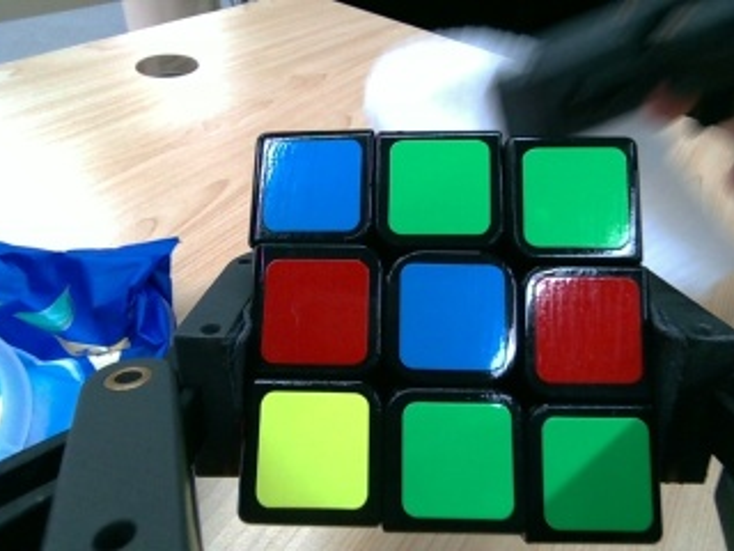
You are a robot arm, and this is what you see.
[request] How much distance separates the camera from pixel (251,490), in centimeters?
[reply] Somewhere near 7.2 cm.
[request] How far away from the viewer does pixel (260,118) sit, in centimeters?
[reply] Depth: 35.9 cm.
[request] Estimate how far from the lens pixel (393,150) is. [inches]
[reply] The depth is 3.3 in.
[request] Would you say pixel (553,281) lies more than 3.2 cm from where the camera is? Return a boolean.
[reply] True
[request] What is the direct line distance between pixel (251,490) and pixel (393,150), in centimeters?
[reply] 5.7 cm or so.
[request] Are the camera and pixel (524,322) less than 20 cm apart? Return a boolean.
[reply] True
